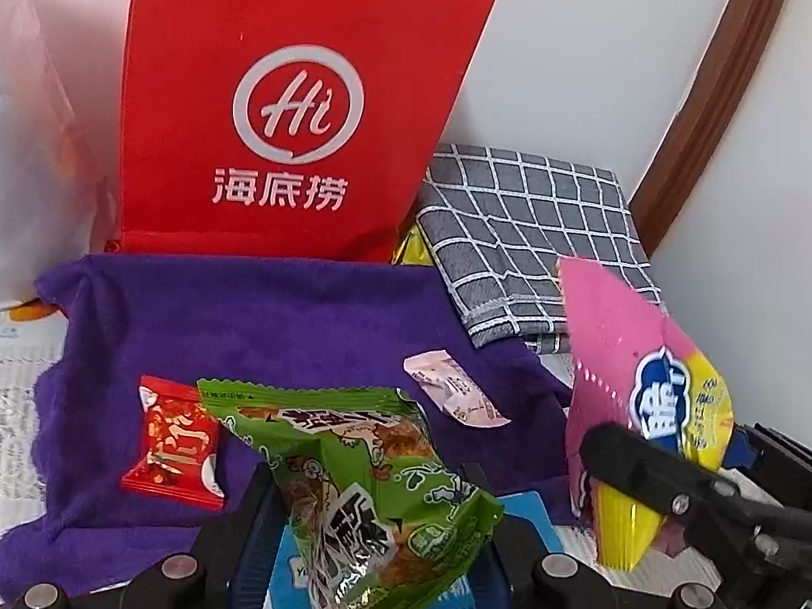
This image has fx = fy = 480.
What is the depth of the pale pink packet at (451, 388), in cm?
36.0
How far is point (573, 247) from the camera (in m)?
0.492
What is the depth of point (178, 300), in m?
0.324
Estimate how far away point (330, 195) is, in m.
0.335
